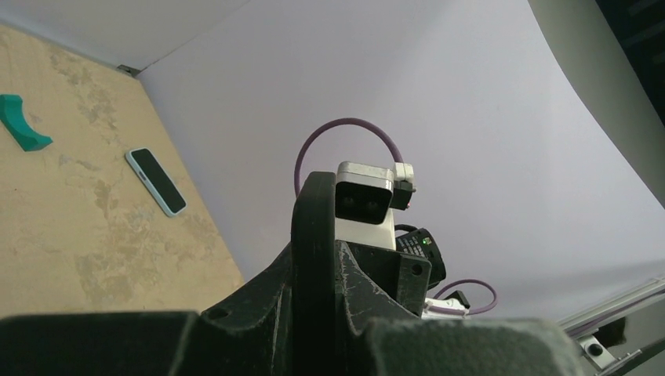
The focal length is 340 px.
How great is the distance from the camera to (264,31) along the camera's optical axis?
834mm

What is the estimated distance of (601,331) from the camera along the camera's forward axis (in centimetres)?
73.6

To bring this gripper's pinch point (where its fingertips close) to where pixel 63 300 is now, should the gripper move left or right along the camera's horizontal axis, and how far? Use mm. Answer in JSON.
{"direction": "left", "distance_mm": 327}

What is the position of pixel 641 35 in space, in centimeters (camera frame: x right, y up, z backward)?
(178.8, 91.4, -196.4)

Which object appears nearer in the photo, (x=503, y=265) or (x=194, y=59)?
(x=503, y=265)

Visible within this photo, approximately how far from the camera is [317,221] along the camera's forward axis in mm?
95

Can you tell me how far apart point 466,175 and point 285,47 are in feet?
1.76

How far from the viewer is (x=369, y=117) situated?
0.81 meters

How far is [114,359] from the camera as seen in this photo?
0.03 meters

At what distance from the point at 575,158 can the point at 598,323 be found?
0.36m

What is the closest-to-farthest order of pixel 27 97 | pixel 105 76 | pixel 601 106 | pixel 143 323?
pixel 143 323
pixel 27 97
pixel 105 76
pixel 601 106

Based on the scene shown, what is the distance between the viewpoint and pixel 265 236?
843 mm

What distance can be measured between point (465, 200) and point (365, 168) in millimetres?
606

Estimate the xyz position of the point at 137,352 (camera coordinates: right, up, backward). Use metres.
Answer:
(-0.018, -0.015, -0.031)

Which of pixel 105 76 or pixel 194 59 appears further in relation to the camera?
pixel 194 59

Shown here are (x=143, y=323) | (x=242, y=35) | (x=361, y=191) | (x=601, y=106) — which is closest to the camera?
(x=143, y=323)

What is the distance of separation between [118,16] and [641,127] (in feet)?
8.70

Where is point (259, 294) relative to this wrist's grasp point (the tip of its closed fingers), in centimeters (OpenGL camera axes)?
(-1.2, -0.2, 6.3)

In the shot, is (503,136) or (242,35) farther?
(242,35)

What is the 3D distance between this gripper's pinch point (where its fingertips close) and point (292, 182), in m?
0.69

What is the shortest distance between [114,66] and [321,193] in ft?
3.04

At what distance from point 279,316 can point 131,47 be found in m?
0.92

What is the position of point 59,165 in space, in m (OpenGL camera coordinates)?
(-0.416, 0.038, -0.497)

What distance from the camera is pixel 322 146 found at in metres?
0.82

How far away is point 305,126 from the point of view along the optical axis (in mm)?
826

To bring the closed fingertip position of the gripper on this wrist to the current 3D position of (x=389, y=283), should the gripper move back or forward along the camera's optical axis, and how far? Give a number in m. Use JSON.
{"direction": "forward", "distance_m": 0.089}

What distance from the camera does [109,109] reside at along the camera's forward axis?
2.206 ft
